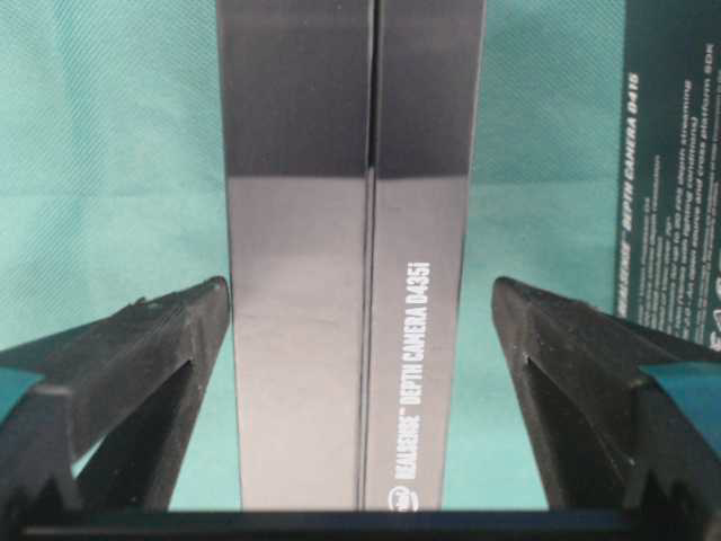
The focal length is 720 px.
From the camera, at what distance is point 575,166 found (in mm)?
247

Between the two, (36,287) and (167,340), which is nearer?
(167,340)

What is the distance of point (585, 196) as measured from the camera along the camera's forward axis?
0.251 m

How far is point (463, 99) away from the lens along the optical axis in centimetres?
14.3

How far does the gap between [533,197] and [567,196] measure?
0.012 meters

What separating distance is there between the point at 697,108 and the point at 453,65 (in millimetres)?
80

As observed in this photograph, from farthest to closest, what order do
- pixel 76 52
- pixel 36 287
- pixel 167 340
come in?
pixel 36 287
pixel 76 52
pixel 167 340

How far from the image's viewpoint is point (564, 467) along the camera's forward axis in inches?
4.99

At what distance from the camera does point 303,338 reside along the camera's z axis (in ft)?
0.538

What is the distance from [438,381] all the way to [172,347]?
0.217 ft

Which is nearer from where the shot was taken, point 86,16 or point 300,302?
point 300,302

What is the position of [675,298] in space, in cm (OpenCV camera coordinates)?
(9.5, 1.0, 20.9)

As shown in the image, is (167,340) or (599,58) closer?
(167,340)

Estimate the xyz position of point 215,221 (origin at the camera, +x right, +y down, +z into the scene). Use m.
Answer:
(-0.046, -0.015, 0.250)

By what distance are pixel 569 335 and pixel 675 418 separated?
30mm

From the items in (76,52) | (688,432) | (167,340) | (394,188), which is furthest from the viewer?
(76,52)

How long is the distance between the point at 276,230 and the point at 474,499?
197mm

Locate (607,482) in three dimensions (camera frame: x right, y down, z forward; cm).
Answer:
(4.5, 3.8, 12.5)

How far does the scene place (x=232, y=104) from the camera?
143 millimetres

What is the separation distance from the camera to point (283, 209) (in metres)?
0.152

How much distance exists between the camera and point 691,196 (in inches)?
7.53

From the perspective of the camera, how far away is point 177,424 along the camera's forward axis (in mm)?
137

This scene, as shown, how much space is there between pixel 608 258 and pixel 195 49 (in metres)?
0.161
